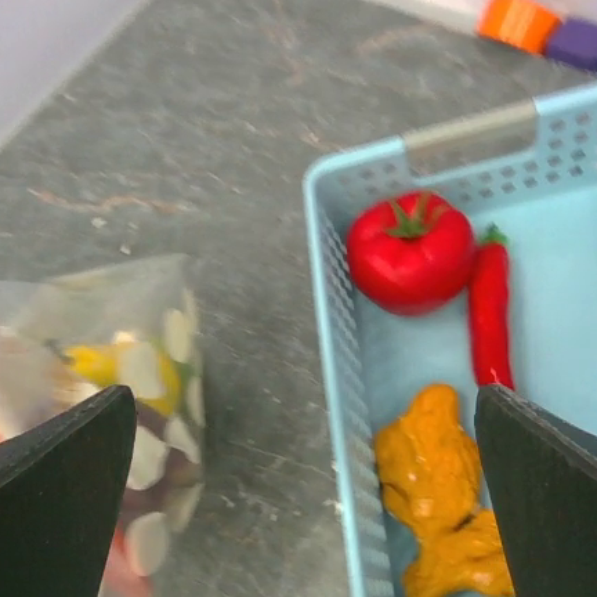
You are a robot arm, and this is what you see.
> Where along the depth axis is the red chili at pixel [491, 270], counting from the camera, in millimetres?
Looks like 373 millimetres.
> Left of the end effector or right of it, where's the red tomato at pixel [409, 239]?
For the red tomato at pixel [409, 239], it's right.
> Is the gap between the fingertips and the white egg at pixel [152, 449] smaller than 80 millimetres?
No.
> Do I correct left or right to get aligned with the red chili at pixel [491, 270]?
Going by the photo, right.
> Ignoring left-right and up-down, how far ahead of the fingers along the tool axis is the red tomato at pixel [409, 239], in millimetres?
About 189 millimetres, forward only.
